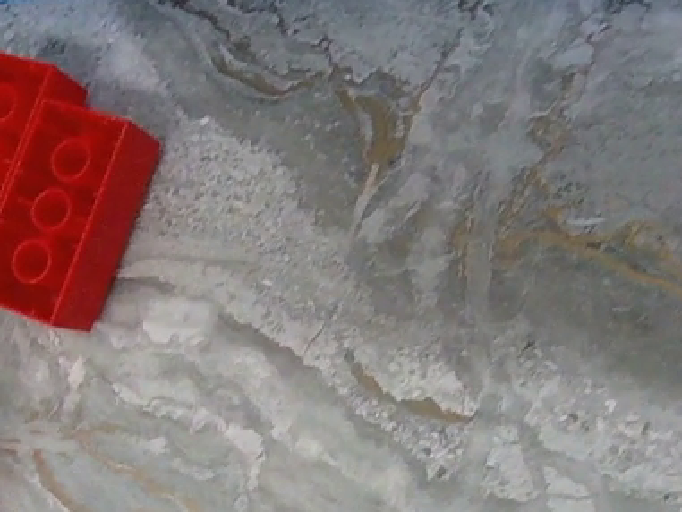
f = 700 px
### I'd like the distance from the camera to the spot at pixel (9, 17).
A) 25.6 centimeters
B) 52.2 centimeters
A) 25.6 centimeters

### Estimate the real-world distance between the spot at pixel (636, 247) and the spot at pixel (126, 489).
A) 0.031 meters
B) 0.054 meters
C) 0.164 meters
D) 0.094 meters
C) 0.164 meters

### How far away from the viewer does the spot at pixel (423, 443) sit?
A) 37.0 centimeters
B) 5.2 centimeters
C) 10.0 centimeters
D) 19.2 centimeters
D) 19.2 centimeters

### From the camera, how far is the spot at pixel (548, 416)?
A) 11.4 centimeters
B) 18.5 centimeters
B) 18.5 centimeters

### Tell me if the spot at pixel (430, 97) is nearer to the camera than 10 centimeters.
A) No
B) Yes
A) No

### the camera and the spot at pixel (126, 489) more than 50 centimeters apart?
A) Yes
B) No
B) No

